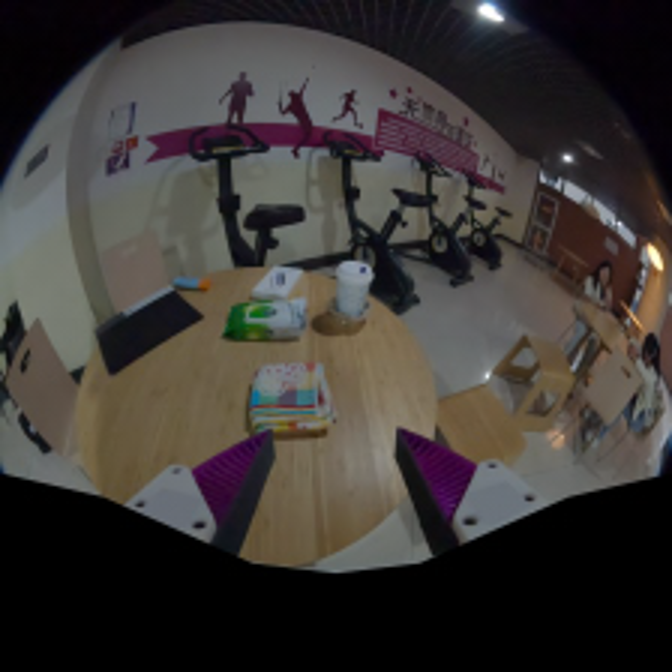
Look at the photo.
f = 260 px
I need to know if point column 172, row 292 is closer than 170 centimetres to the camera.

yes

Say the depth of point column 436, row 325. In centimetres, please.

Maybe 223.3 centimetres.

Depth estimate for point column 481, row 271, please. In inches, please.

137.9 inches or so.

